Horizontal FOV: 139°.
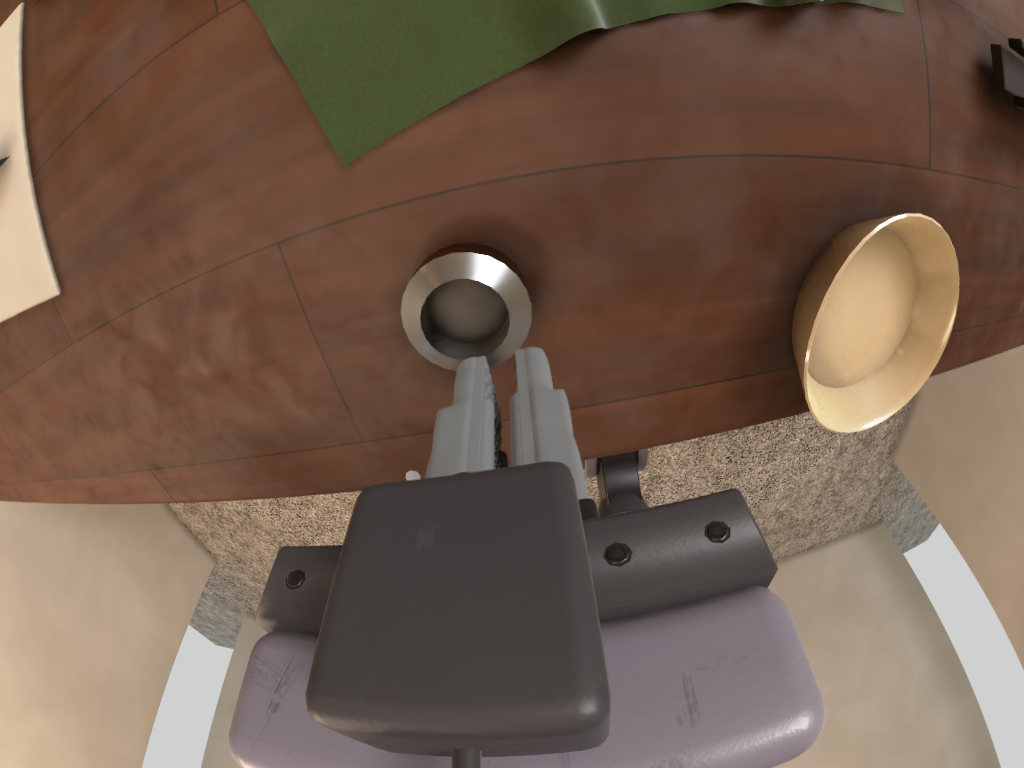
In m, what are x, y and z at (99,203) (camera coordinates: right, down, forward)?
(-0.251, -0.110, 0.151)

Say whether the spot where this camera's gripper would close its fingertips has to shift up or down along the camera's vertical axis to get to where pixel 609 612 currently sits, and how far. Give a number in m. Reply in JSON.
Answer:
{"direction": "down", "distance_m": 0.034}

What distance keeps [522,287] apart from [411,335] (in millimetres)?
56

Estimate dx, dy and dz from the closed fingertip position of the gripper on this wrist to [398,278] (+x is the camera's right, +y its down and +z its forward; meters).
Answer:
(-0.053, -0.051, 0.037)

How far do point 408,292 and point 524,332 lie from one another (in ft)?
0.183

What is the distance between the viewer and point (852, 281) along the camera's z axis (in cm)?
19.0

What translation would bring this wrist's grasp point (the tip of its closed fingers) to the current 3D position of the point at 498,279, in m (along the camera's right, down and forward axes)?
(-0.004, -0.044, 0.018)

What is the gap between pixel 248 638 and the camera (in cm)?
186.9

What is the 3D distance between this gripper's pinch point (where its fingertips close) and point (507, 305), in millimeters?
41

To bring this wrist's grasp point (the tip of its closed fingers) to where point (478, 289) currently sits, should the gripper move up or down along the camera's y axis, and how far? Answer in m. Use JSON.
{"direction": "up", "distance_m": 0.044}

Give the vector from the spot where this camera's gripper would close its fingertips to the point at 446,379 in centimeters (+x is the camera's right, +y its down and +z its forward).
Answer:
(-3.4, -0.2, 6.9)

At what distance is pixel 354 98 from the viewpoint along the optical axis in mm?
146

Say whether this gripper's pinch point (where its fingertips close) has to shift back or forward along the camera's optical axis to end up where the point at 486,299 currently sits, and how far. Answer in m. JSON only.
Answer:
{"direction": "forward", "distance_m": 0.038}

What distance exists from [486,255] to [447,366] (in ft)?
0.189

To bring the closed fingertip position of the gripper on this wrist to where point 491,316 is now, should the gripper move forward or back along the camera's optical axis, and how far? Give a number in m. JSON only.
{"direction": "forward", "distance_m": 0.043}

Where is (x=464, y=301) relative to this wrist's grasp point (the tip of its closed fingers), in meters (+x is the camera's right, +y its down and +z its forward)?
(-0.021, -0.039, 0.038)

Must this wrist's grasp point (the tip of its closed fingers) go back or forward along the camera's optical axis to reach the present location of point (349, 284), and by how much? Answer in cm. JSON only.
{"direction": "forward", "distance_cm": 3.7}

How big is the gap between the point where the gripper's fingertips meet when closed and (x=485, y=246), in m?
0.069

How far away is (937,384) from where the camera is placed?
1061mm

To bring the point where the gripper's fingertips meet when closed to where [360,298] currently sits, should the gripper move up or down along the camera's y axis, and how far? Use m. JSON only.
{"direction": "up", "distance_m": 0.043}
